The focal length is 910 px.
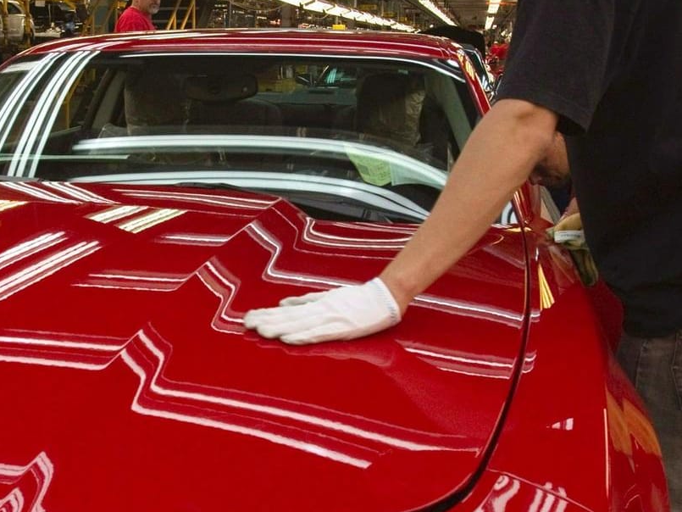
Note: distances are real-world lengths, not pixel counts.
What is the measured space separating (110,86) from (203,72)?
354mm

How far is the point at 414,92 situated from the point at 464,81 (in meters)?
0.12

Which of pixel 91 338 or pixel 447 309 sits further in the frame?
pixel 447 309

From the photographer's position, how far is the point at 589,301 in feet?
5.09

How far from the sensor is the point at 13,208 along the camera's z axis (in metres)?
1.61

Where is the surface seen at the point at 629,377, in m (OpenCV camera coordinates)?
(0.46, 0.20, 1.60)

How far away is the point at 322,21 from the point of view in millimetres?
26699

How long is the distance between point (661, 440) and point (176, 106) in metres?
1.31

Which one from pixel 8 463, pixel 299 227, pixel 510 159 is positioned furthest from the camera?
pixel 299 227

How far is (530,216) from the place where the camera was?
6.39 feet

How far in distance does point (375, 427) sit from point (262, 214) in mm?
758

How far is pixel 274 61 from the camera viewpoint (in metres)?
2.22

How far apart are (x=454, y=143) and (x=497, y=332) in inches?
34.0

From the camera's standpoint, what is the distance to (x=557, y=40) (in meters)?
1.26

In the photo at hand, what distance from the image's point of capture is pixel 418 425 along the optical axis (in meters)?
1.00

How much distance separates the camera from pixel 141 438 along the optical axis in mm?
908

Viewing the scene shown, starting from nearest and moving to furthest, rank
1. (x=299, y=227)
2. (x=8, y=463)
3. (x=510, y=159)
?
(x=8, y=463), (x=510, y=159), (x=299, y=227)

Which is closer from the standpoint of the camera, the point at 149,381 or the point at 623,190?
the point at 149,381

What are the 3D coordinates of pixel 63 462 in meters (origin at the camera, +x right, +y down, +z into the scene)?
(-0.27, 0.20, 0.87)

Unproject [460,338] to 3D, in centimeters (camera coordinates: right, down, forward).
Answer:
(15, 11, 123)

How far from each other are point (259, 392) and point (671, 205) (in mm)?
769

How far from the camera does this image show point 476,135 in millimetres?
1269

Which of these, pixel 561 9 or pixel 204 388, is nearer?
pixel 204 388
